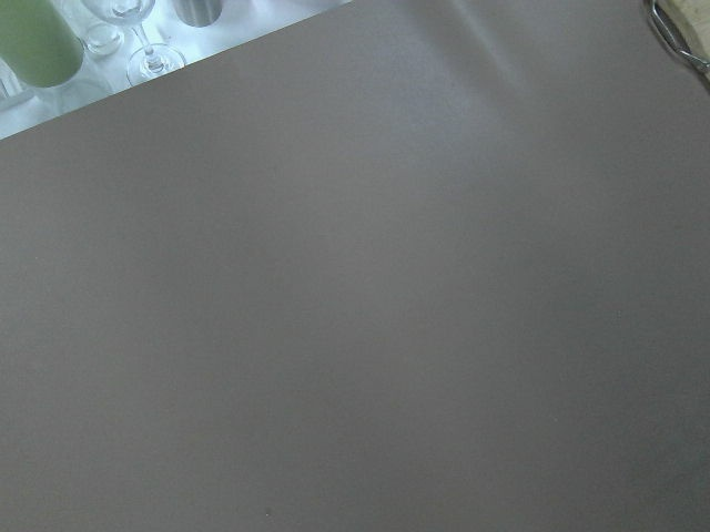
1. The spot at pixel (263, 52) or the spot at pixel (103, 302), which one's closer? Reply in plain English.
In this photo, of the spot at pixel (103, 302) and the spot at pixel (263, 52), the one closer to the camera is the spot at pixel (103, 302).
2. Compare the depth of the spot at pixel (176, 343) and the spot at pixel (529, 39). Which is farther? Reply in plain English.
Of the two, the spot at pixel (176, 343) and the spot at pixel (529, 39), the farther is the spot at pixel (529, 39).
3. Find out if the spot at pixel (518, 67) is farther than 26 cm from the camera
Yes or no?
yes
4. More than 20 cm between the camera and the spot at pixel (369, 190)? Yes or no?
yes
5. The spot at pixel (585, 196) — depth? Reply in plain English.
From where the picture was taken, the spot at pixel (585, 196) is about 50.8 cm away.
6. Estimate how far the spot at pixel (263, 52) lies from the spot at pixel (176, 343) in the physical scene. Reply in plain English.
The 3D distance between the spot at pixel (176, 343) and the spot at pixel (263, 52) comes to 30.0 cm.
7. How distant is the spot at pixel (529, 39) from the spot at pixel (518, 67)? Reply in plain English.
The actual distance between the spot at pixel (518, 67) and the spot at pixel (529, 39) is close to 3.8 cm.
